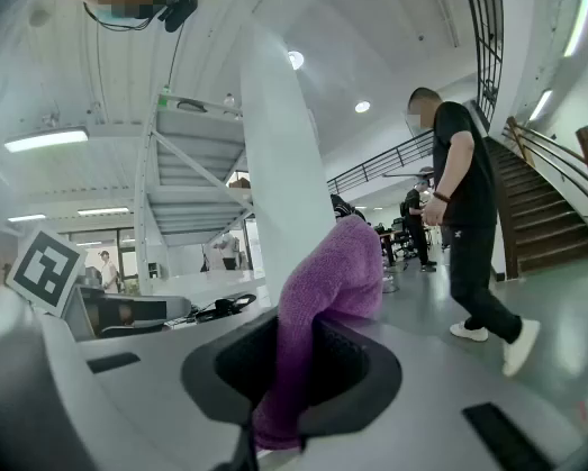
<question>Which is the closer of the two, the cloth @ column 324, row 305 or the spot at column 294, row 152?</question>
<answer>It's the cloth @ column 324, row 305.</answer>
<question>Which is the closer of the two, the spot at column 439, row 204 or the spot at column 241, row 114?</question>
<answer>It's the spot at column 439, row 204.</answer>
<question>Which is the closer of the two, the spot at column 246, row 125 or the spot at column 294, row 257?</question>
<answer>It's the spot at column 294, row 257.</answer>
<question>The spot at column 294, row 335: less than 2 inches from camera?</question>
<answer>no</answer>
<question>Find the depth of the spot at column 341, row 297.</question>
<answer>It's about 4.0 inches away.</answer>
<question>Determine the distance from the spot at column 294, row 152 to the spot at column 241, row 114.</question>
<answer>Best guess: 18.6 inches.</answer>
